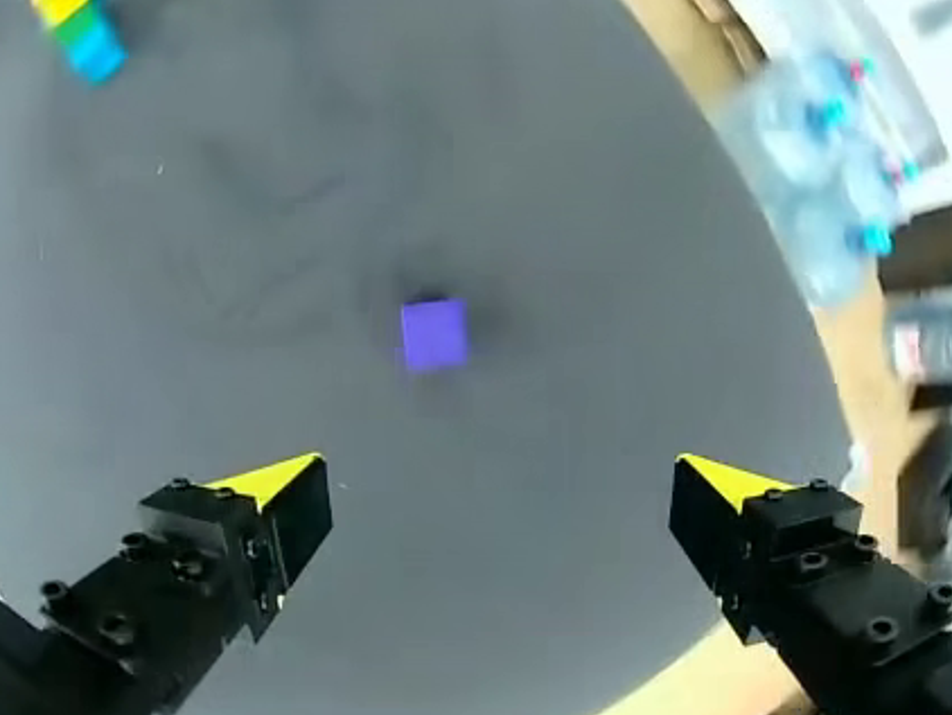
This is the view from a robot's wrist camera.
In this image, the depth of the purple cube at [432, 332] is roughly 219 mm.
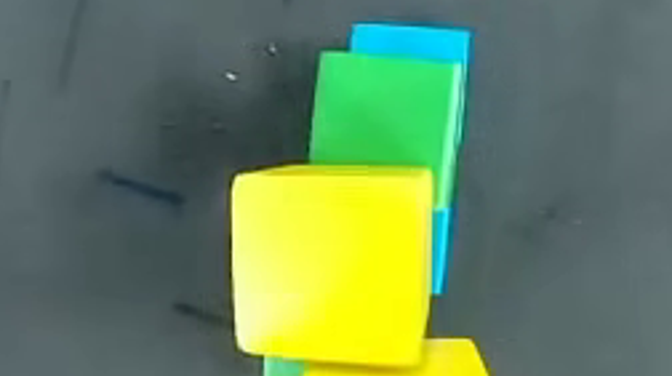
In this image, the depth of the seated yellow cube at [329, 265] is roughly 86 mm.
